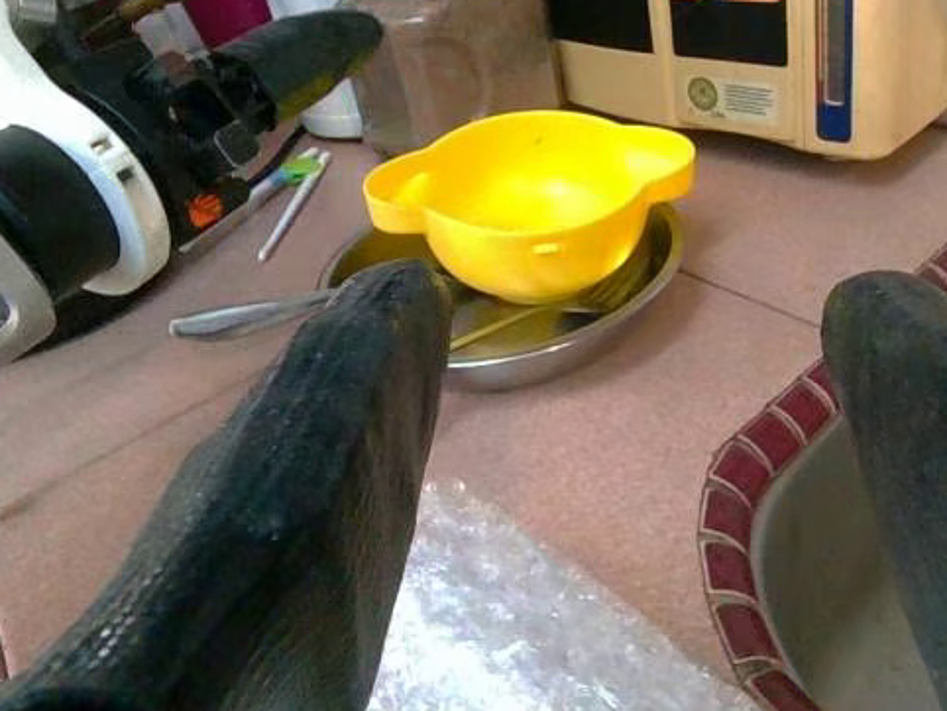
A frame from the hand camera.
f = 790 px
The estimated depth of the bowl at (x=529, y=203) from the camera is 38.8 cm.
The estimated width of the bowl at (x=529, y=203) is 11.8 cm.
